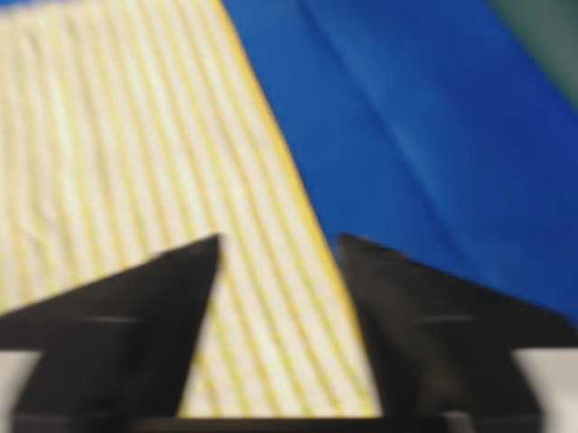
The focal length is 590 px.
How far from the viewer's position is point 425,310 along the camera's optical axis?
0.320 ft

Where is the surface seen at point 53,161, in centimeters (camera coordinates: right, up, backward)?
(-14.8, 4.1, -37.6)

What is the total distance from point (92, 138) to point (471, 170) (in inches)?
9.63

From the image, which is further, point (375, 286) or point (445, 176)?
point (445, 176)

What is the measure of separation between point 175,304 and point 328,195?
239 millimetres

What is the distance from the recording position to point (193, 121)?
393mm

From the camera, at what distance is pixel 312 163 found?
1.219ft

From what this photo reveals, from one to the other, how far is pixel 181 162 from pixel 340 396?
0.579ft

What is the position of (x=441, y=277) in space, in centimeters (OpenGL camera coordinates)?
(2.9, -1.0, -11.0)

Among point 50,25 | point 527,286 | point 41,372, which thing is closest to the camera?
point 41,372

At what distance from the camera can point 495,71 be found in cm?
40.9

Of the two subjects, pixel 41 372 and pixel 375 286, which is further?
pixel 375 286

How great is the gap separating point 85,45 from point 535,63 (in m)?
0.327

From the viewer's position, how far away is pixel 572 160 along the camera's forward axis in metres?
0.365

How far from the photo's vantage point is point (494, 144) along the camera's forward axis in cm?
37.4

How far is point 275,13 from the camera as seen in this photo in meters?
0.451

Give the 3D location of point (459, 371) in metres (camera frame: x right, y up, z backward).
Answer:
(0.025, -0.021, -0.084)

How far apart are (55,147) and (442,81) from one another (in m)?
0.264

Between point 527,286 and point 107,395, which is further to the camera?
point 527,286

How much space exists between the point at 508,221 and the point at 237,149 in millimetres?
172

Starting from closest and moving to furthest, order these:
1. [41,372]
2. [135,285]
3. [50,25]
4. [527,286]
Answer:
[41,372] < [135,285] < [527,286] < [50,25]

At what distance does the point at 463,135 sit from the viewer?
379 millimetres

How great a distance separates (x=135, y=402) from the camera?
110mm
